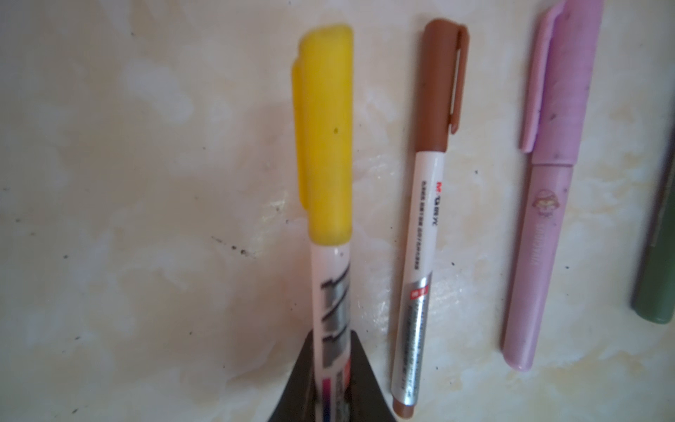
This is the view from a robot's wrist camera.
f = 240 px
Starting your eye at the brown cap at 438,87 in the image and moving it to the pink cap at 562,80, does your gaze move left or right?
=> right
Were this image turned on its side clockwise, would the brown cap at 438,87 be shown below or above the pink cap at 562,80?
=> above
